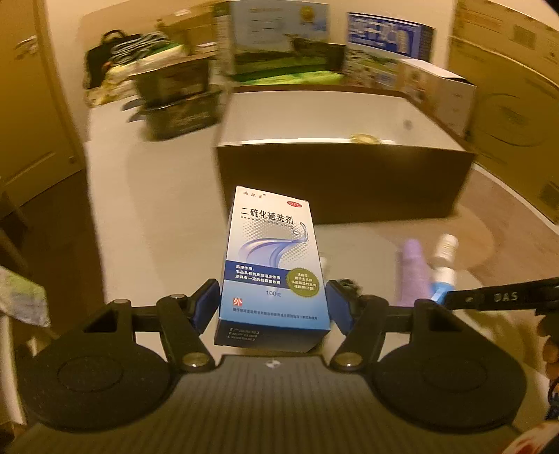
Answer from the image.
Q: the camera and point (395, 290) less than 21 inches apart?
A: Yes B: No
A: A
Q: the depth at point (229, 326)?
A: 4.5 inches B: 2.4 inches
A: A
Q: How far is it from point (399, 295) over to point (129, 286)?
A: 6.9 inches B: 39.2 inches C: 12.3 inches D: 22.0 inches
A: C
